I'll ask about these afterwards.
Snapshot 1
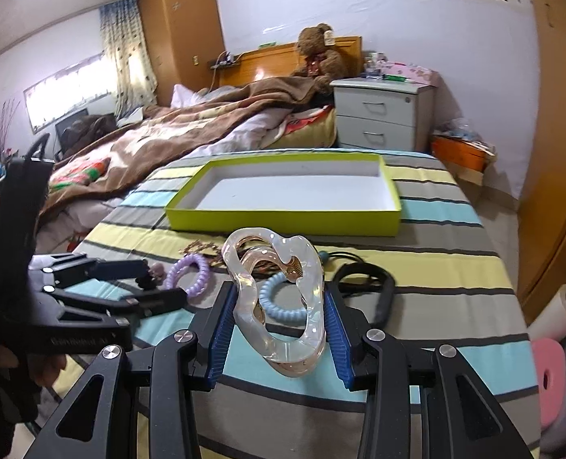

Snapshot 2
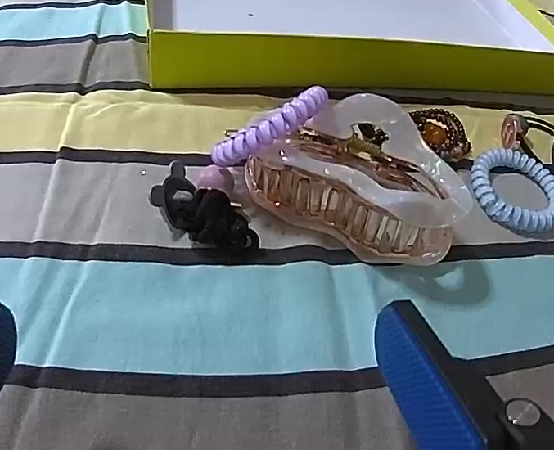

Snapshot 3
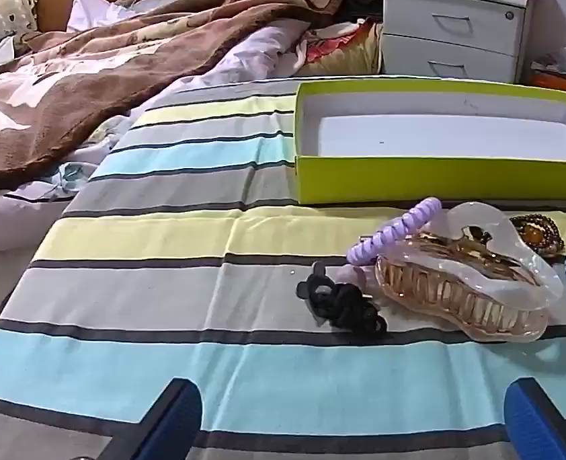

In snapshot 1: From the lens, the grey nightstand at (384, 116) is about 90.1cm away.
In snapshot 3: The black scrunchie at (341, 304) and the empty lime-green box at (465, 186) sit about 12.9cm from each other.
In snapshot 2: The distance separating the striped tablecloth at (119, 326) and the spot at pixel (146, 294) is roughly 1.6cm.
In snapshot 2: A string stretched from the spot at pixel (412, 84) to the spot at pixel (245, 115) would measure 10.2cm.
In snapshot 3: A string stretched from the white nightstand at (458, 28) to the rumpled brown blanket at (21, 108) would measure 107.8cm.
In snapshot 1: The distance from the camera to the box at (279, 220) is 26.1cm.
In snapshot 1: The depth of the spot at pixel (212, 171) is 40.0cm.
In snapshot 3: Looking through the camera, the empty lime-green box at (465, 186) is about 24.5cm away.
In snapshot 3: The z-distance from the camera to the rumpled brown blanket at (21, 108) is 77.1cm.
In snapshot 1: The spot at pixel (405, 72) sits 94.3cm from the camera.
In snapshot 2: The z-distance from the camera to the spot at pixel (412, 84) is 27.1cm.
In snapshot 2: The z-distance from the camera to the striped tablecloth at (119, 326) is 16.0cm.
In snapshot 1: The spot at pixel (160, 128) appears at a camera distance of 121.0cm.
